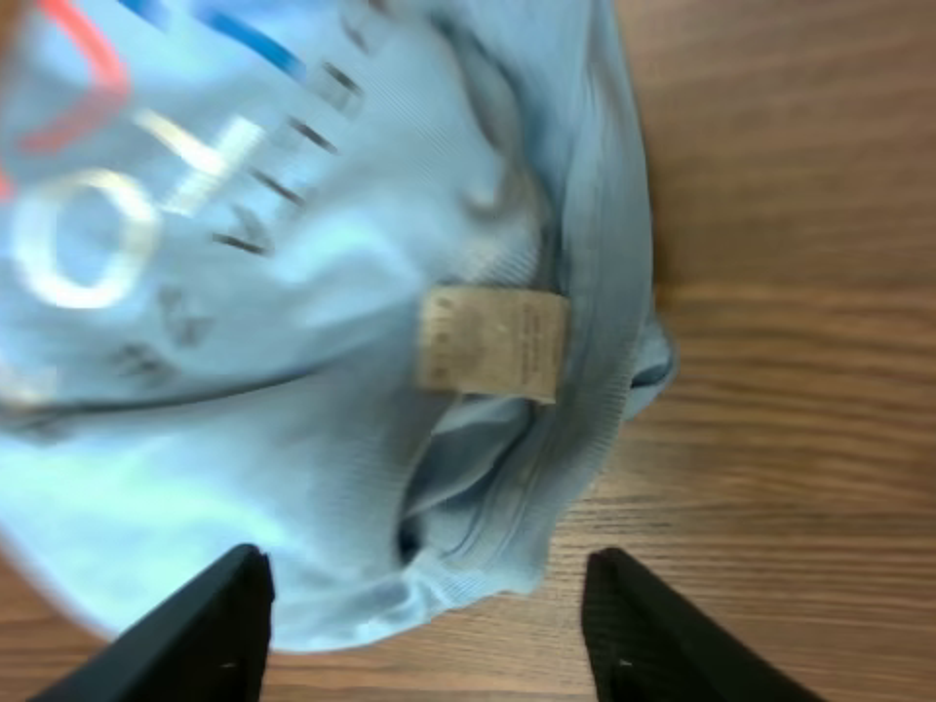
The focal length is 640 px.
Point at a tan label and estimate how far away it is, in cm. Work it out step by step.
Pixel: (490, 346)
Endpoints: (420, 333), (564, 349)
Size in the image = √((564 - 420)² + (349 - 333)²) = 145 px
Real size ≈ 3.6 cm
Distance = focal length · real size / size in the image = 640 · 3.6 / 145 = 15.9 cm
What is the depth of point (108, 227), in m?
0.167
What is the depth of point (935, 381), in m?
0.176
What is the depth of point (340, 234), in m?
0.156
